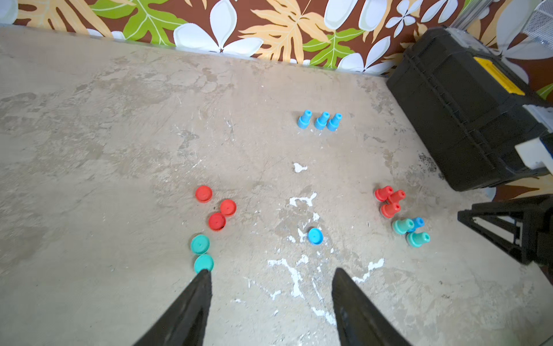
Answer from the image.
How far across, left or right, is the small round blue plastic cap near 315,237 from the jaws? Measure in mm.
Right by 73 millimeters
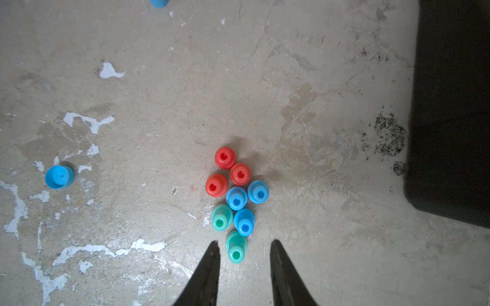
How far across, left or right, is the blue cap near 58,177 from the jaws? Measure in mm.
Left by 225 millimeters
